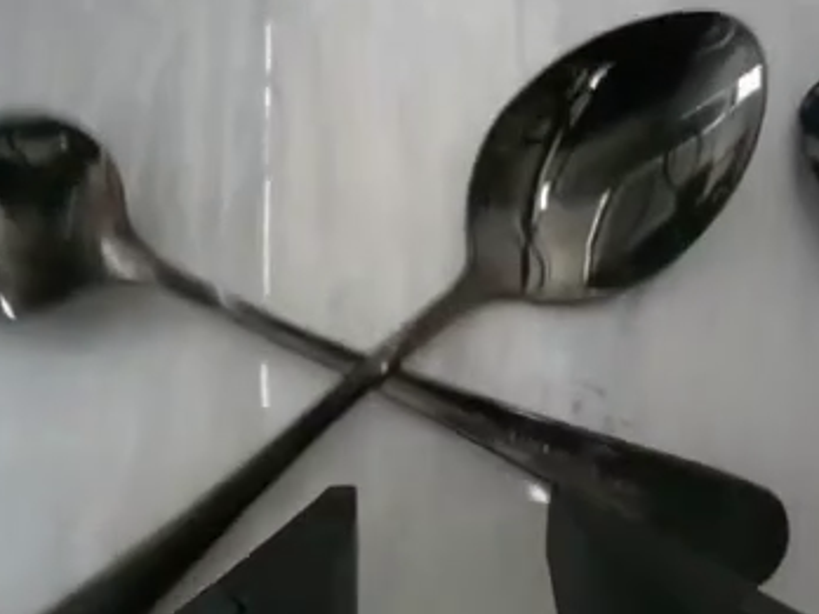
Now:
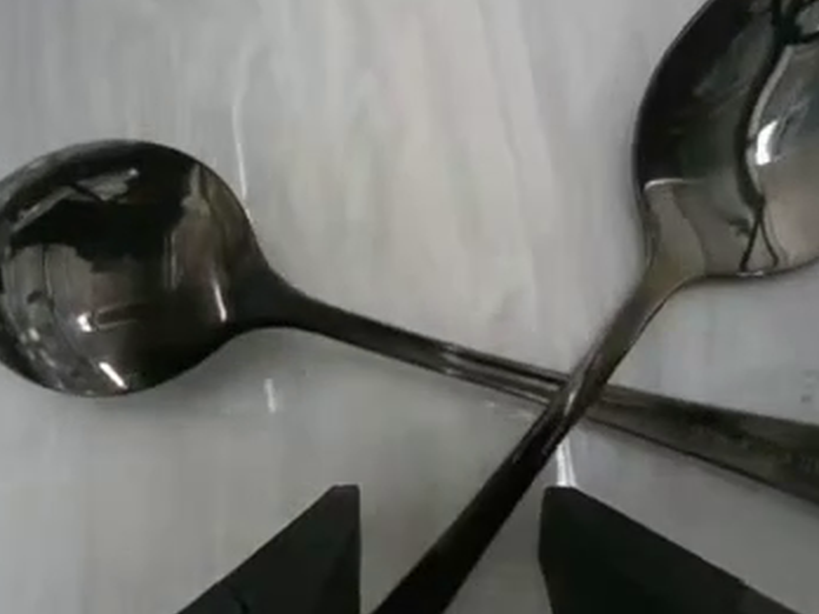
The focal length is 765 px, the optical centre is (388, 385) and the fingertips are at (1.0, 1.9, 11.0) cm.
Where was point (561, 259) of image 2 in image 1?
[393, 263]
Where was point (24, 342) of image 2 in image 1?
out of view
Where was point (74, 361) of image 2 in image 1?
out of view
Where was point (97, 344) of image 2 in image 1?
out of view
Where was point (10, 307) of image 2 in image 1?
out of view
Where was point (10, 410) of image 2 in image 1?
out of view
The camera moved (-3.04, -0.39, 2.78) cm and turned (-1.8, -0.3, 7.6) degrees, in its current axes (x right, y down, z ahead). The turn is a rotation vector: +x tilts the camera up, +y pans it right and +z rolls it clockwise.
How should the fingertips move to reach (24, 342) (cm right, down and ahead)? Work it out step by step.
Match in image 1: out of view, so can't triangulate
Depth by eye ≈ 10.2 cm
Right of the camera = (x − centre x) × depth ÷ focal length = (24 − 388) × 10.2 ÷ 765 = -4.9 cm
Down from the camera = (y − centre y) × depth ÷ focal length = (342 − 385) × 10.2 ÷ 765 = -0.6 cm
From the fingertips = (right, down, depth) − fingertips = (-4.9, -0.6, 10.2) − (1.0, 1.9, 11.0) = (-5.9, -2.5, -0.8) cm
If I closed now, would that point be between the fingertips? no
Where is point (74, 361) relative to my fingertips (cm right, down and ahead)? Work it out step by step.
Match in image 1: out of view, so can't triangulate
Depth by eye ≈ 10.2 cm
Right of the camera = (x − centre x) × depth ÷ focal length = (74 − 388) × 10.2 ÷ 765 = -4.2 cm
Down from the camera = (y − centre y) × depth ÷ focal length = (361 − 385) × 10.2 ÷ 765 = -0.3 cm
From the fingertips = (right, down, depth) − fingertips = (-4.2, -0.3, 10.2) − (1.0, 1.9, 11.0) = (-5.2, -2.2, -0.8) cm
If I closed now, would that point be between the fingertips? no
